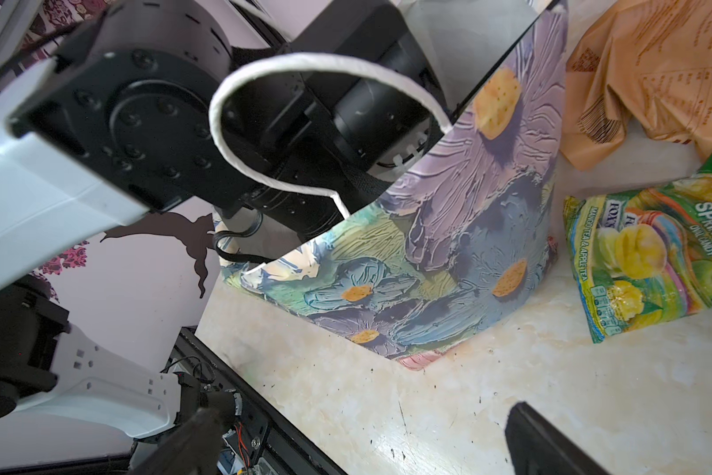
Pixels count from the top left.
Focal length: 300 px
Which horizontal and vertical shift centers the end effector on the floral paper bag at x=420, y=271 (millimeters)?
35 millimetres to the right; 1 millimetre up

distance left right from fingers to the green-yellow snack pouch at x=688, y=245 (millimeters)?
253 millimetres to the right

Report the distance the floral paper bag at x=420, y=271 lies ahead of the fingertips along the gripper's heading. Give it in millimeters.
Roughly 86 millimetres

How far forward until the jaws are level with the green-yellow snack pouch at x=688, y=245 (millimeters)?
Roughly 140 millimetres

